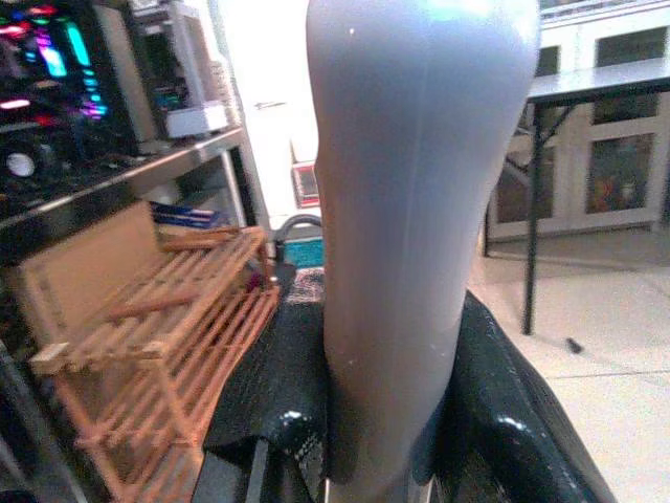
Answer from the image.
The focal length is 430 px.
The distance between the lens and the spot at pixel (x=62, y=35) is 99.7 centimeters.
In this photo, of the spot at pixel (x=291, y=345) and the spot at pixel (x=172, y=240), the more distant one is the spot at pixel (x=172, y=240).
The distance from the spot at pixel (x=43, y=65) to the spot at pixel (x=291, y=345) is 128.9 centimeters.
Looking at the spot at pixel (x=68, y=50) and the spot at pixel (x=425, y=348), the camera sits closer to the spot at pixel (x=425, y=348).
The z-distance from the camera to the spot at pixel (x=163, y=384) is 67.4 centimeters.
The camera sees the spot at pixel (x=43, y=65) at a depth of 103.3 centimeters.
The actual distance between the spot at pixel (x=163, y=384) and the spot at pixel (x=172, y=240) is close to 61.3 centimeters.
